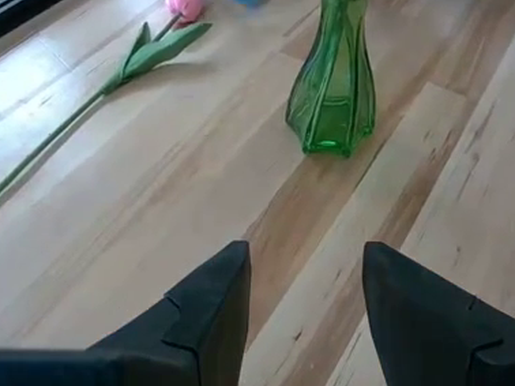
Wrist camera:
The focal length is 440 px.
Q1. Measure how far the green vase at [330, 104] sits above or below the gripper's centerline in the wrist view. Answer in inches.
A1. 0.3 in up

Q2. Please report the distance between the fingertips and the thin stem at [67, 124]. Answer in inches.
A2. approx. 11.8 in

Q3. What's the left-right separation from the fingertips to the green vase in inches?
A3. 1.1 in right

